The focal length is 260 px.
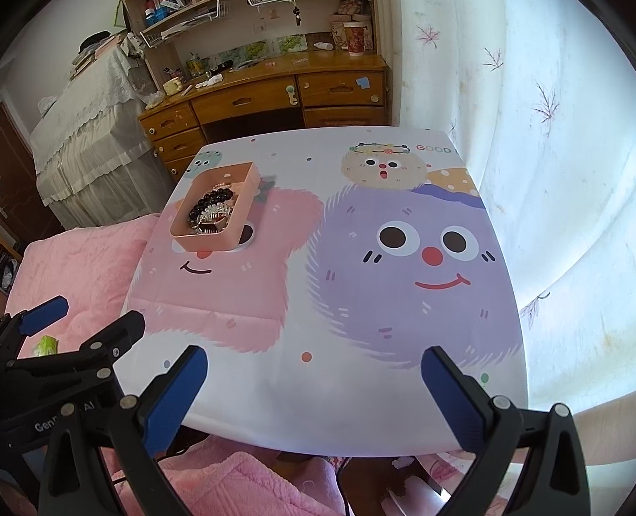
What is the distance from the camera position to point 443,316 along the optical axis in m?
0.30

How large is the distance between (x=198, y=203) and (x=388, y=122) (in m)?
0.85

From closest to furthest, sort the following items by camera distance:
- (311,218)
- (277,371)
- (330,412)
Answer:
(330,412) → (277,371) → (311,218)

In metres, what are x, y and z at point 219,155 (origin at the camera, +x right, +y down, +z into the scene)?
(-0.254, -0.271, 0.591)

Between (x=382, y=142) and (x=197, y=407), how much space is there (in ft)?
2.01

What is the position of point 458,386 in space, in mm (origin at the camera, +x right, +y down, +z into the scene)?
(51, 46, 74)

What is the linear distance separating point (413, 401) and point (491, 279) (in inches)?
8.37

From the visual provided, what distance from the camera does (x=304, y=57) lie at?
921 mm

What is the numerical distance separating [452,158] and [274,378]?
54.4 centimetres

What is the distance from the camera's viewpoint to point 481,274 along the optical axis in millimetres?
323

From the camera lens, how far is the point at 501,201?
1.062ft

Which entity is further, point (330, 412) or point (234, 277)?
point (234, 277)

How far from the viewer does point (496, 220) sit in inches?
13.98

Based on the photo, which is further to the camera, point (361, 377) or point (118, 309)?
point (118, 309)

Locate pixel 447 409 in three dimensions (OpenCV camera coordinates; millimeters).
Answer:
(52, 60, 79)

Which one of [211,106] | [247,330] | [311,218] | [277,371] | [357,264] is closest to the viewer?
[277,371]

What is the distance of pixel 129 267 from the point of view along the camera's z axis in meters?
0.62

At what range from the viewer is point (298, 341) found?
309 millimetres

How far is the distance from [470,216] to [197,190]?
52.6 cm

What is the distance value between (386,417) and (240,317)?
0.23m

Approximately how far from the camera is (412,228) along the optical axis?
383 mm

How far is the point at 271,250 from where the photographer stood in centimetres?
39.4

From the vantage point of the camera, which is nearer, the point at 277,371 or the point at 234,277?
the point at 277,371
